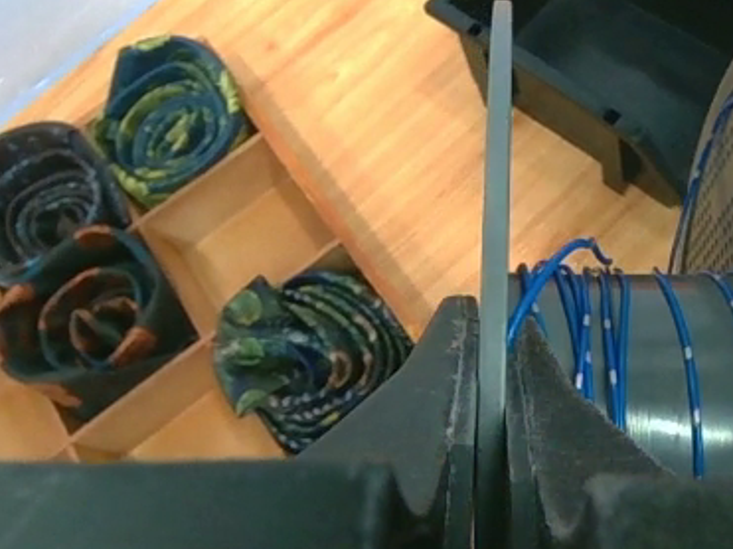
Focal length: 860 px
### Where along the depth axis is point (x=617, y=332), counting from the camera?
Approx. 6.4 in

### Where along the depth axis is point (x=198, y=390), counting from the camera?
Approx. 18.8 in

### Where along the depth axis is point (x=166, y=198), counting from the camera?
Approx. 19.1 in

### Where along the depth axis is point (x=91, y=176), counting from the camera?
Approx. 19.1 in

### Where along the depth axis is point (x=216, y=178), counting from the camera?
Approx. 19.4 in

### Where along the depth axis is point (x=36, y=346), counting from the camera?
Approx. 18.1 in

